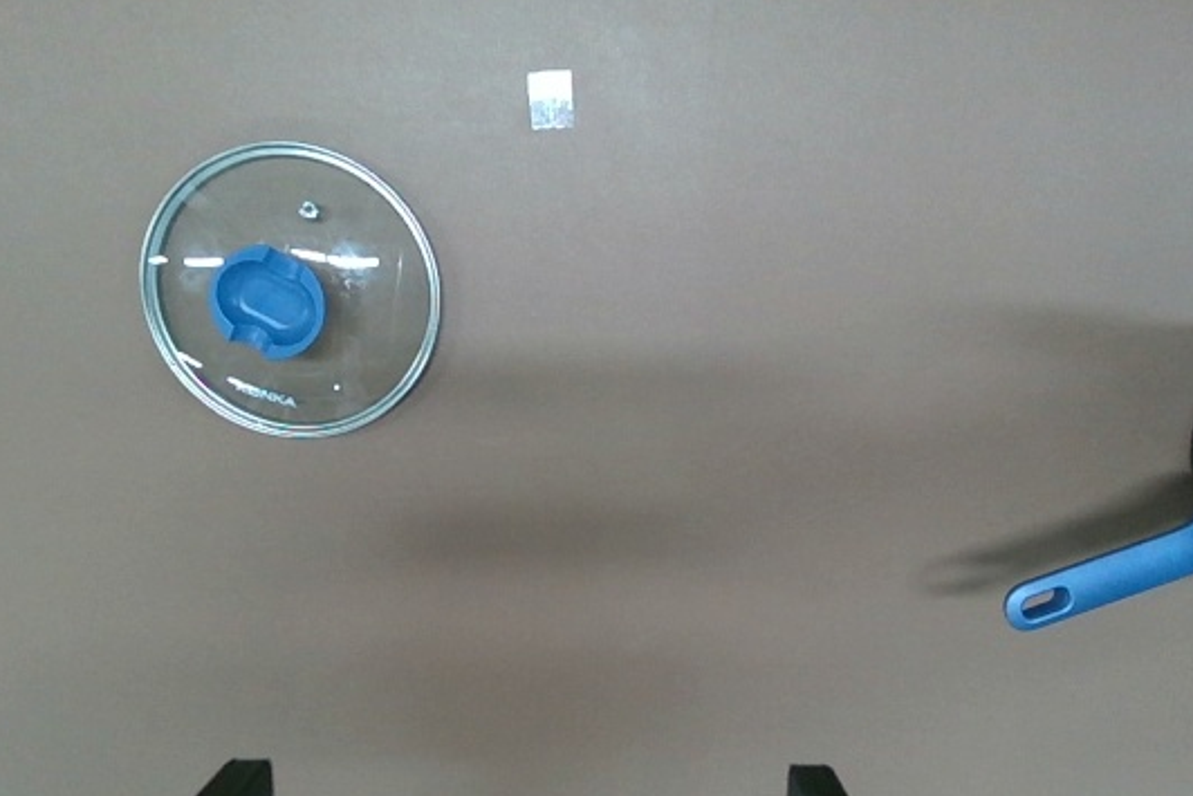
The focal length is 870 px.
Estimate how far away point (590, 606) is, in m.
0.576
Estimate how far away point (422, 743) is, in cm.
59.8
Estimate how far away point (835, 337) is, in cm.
53.5
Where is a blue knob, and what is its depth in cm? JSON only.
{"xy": [265, 297], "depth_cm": 45.9}
